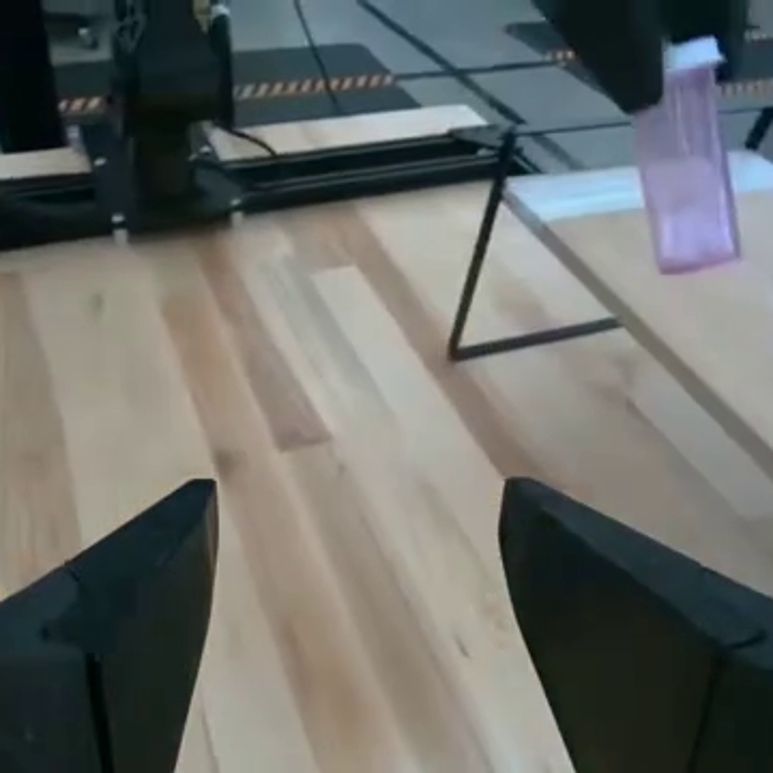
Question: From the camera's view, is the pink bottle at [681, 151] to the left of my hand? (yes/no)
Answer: no

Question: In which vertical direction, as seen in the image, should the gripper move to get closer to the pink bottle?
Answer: up

